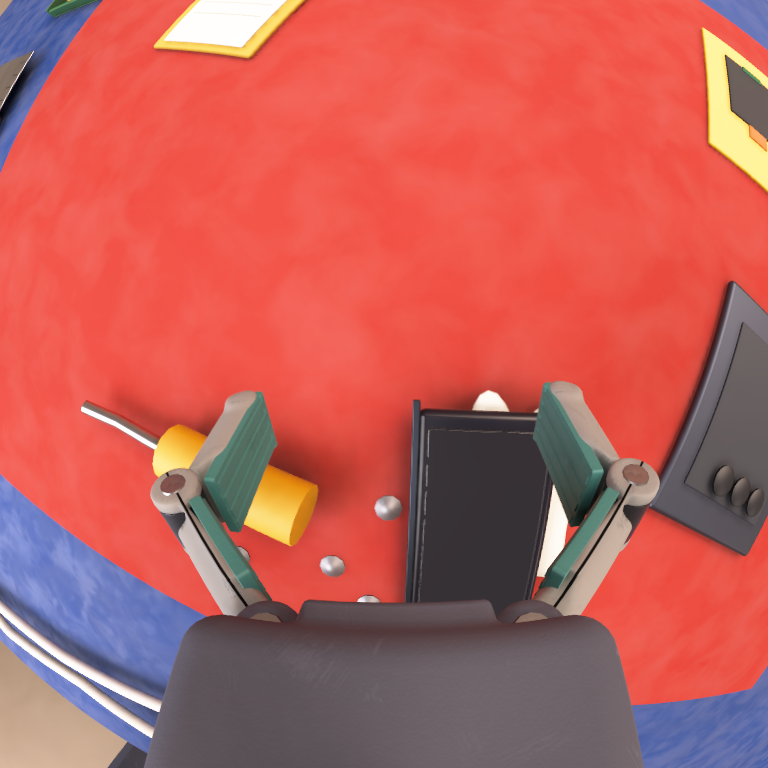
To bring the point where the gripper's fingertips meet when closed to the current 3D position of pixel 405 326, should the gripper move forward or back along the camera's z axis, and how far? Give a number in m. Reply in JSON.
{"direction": "forward", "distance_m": 0.076}

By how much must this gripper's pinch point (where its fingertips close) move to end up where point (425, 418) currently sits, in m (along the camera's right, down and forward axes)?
(0.014, 0.007, 0.059)

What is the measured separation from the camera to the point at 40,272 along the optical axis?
230 mm

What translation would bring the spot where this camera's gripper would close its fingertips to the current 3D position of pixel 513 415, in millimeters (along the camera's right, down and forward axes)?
(58, 5, 53)

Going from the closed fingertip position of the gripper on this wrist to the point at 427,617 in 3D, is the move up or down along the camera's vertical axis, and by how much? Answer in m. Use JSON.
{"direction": "down", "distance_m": 0.027}

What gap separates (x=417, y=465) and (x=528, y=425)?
0.060m

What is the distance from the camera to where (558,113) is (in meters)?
0.197

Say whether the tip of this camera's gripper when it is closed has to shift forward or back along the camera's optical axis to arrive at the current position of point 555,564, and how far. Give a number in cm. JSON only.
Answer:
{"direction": "back", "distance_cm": 6.7}

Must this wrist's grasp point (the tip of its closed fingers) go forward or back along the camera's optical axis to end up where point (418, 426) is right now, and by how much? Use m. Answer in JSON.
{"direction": "forward", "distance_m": 0.059}

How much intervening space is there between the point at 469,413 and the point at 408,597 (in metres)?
0.116

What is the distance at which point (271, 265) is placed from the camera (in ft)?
0.706

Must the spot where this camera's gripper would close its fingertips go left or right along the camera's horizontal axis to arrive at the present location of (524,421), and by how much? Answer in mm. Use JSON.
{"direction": "right", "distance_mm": 64}

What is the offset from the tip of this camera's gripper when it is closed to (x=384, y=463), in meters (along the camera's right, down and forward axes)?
(-0.006, 0.034, 0.081)

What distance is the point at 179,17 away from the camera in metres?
0.205

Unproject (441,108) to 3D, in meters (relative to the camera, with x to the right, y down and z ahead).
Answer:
(0.036, -0.174, 0.203)

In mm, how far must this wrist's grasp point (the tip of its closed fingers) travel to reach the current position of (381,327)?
88

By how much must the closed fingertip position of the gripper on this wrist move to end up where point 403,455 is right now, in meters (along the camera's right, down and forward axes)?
(0.004, 0.029, 0.080)

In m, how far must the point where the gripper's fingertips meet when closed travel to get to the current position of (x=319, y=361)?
0.094

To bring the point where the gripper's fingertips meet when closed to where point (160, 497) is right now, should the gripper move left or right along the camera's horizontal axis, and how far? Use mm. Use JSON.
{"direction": "left", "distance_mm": 66}
